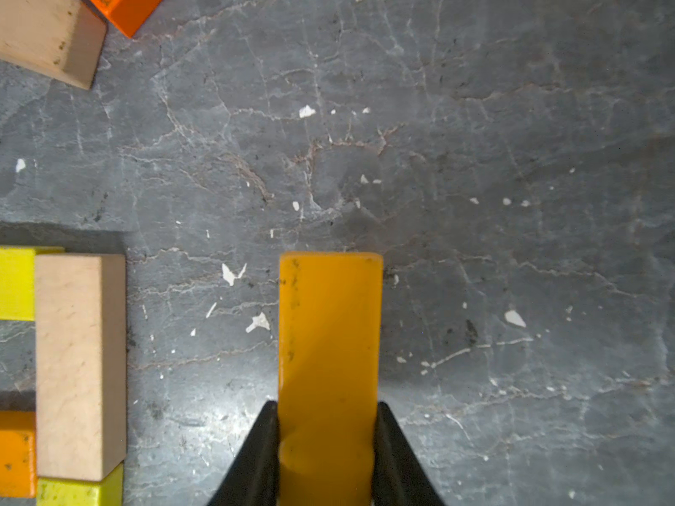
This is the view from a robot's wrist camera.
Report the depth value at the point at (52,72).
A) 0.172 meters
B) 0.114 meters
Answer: B) 0.114 meters
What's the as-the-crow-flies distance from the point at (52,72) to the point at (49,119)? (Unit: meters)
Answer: 0.024 meters
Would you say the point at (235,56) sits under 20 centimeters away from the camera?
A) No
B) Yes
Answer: B) Yes
